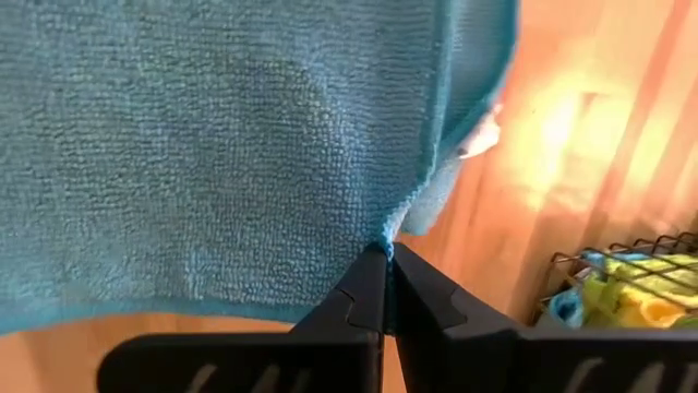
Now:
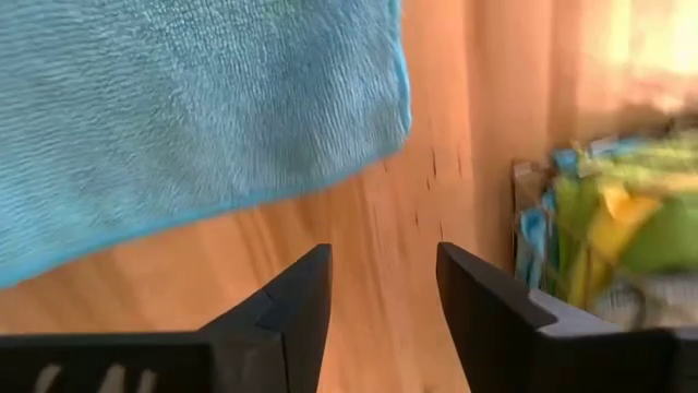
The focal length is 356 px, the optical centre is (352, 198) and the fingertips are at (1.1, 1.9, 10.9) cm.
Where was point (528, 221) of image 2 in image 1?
[563, 304]
